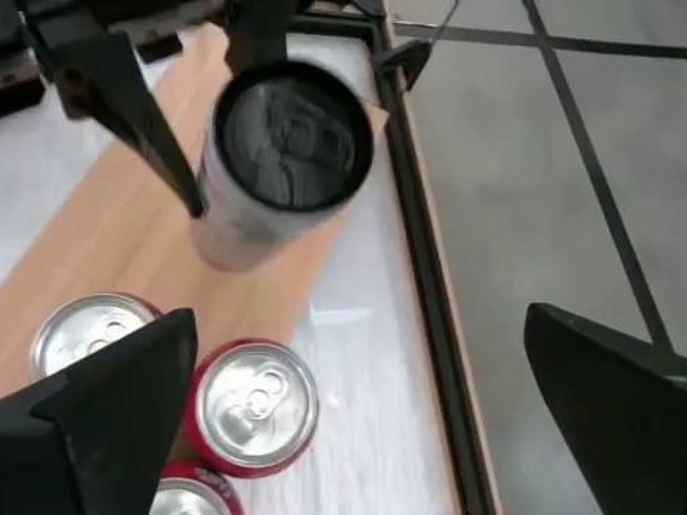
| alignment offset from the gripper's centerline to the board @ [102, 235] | Left by 16.7 centimetres; down by 4.8 centimetres |
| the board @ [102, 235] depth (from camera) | 34.0 centimetres |
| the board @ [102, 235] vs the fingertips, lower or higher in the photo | Higher |
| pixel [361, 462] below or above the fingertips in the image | Below |
